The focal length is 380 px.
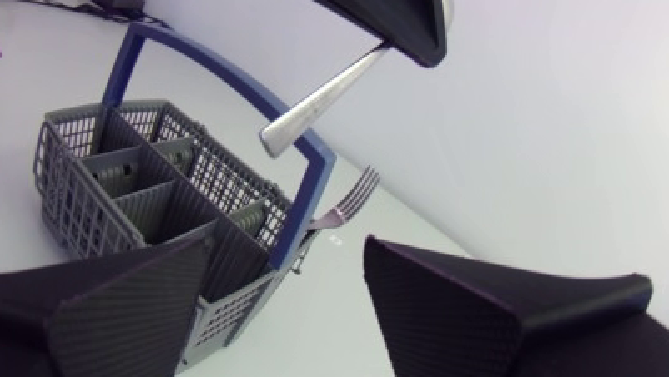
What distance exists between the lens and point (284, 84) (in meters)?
0.841

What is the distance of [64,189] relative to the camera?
243 mm

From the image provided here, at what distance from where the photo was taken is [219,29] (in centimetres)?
88.4

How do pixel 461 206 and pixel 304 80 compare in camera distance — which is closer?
pixel 461 206

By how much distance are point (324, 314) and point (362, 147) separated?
451 millimetres

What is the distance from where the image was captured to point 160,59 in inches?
30.12

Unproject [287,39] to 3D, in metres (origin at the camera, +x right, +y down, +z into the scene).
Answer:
(-0.102, -0.338, 0.810)

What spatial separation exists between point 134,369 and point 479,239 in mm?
749

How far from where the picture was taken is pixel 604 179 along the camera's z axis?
59.3 centimetres

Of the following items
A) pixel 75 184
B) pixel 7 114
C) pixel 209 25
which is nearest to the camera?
pixel 75 184

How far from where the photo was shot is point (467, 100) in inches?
26.83

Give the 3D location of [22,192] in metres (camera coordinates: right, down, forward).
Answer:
(-0.324, 0.014, 0.301)

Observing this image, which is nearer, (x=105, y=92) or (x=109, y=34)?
(x=105, y=92)

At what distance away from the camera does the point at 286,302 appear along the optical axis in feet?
1.309

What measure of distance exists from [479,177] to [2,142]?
0.780 metres

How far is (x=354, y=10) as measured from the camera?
0.119 meters

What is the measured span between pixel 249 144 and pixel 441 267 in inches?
23.89

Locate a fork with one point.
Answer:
(349, 197)
